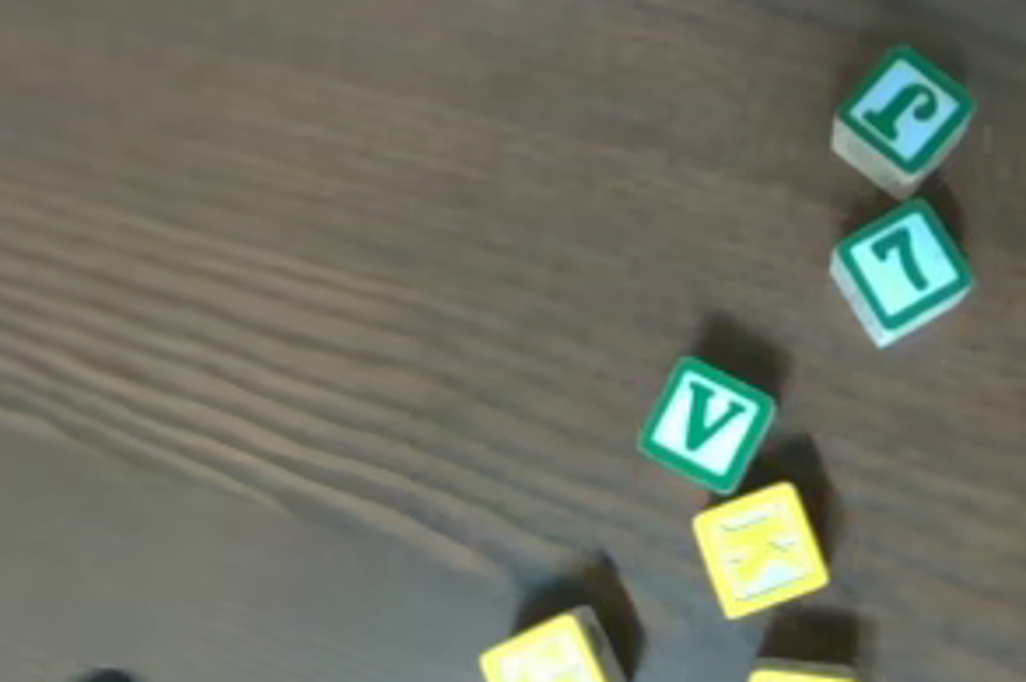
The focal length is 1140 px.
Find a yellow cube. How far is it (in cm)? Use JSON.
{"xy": [754, 529], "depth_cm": 31.6}
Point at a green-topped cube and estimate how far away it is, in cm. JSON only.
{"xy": [901, 278], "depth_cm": 32.2}
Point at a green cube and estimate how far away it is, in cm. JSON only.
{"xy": [709, 421], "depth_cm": 32.3}
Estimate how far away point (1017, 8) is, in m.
0.361
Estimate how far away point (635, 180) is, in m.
0.368
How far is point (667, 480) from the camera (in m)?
0.352
